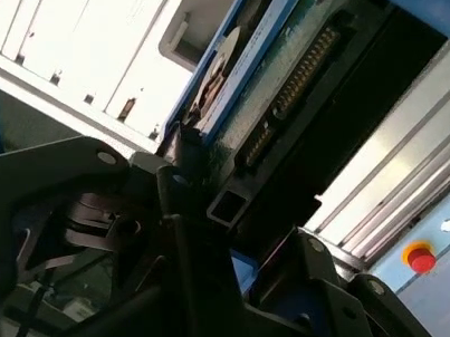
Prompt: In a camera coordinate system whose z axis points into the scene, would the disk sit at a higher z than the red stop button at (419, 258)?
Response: no

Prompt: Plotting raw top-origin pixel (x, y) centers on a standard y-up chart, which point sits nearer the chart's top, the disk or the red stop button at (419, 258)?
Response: the red stop button

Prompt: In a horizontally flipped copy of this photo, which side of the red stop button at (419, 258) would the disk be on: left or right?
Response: right

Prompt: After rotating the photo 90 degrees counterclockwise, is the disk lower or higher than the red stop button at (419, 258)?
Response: lower

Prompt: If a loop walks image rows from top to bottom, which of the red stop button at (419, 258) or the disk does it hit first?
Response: the disk

